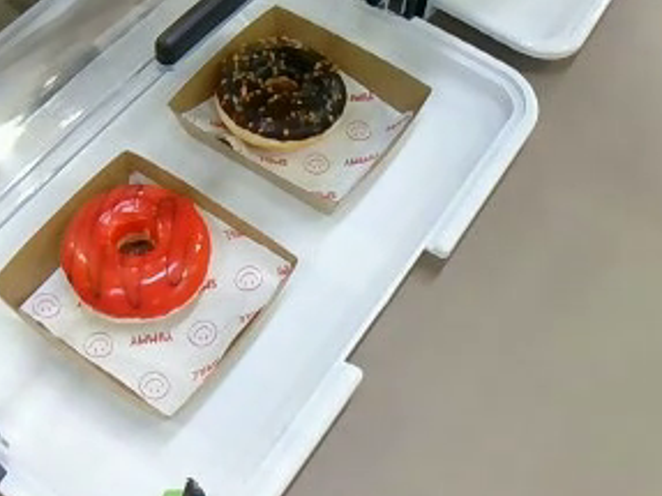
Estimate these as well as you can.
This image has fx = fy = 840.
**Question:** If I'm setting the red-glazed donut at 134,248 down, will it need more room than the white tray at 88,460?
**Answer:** no

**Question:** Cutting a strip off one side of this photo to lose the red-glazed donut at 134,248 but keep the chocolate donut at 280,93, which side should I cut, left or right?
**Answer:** left

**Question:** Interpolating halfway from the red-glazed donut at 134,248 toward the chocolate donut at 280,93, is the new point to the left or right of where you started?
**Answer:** right

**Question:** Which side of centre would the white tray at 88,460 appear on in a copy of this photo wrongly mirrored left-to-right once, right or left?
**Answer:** right

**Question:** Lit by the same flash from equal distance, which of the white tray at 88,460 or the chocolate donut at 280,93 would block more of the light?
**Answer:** the white tray

